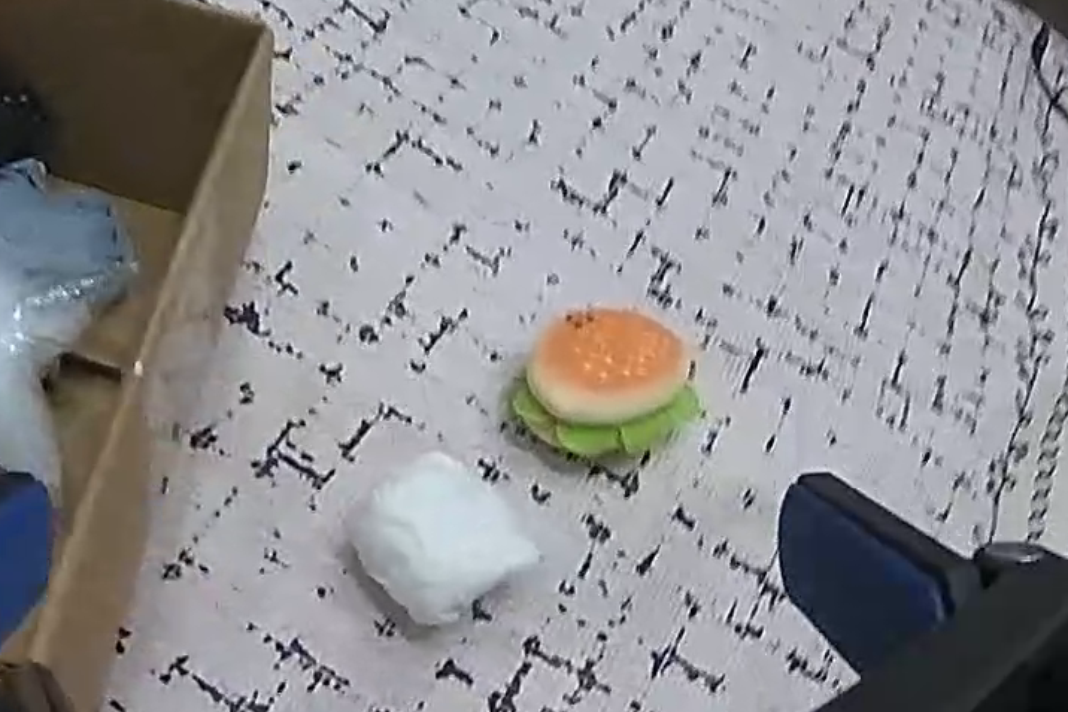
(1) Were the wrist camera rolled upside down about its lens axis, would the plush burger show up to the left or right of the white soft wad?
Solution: Left
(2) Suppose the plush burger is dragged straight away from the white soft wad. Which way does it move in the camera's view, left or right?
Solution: Right
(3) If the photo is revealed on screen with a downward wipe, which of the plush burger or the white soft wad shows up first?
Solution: The plush burger
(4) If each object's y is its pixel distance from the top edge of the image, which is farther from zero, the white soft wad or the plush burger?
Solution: The white soft wad
